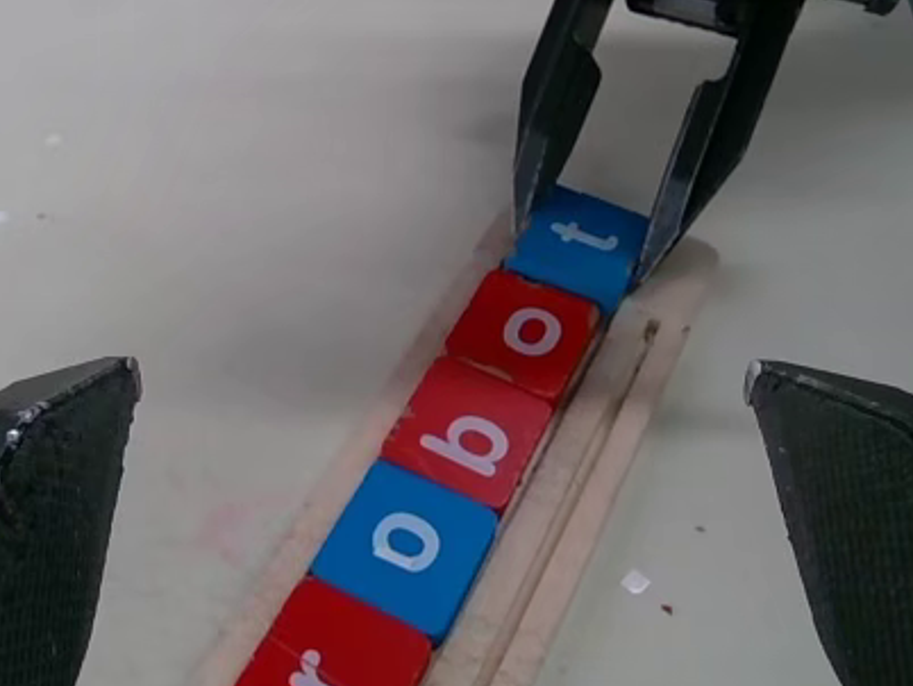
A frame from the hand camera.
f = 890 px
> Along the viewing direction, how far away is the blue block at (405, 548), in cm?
It's 18.5 centimetres away.
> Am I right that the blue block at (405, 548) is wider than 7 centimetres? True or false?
false
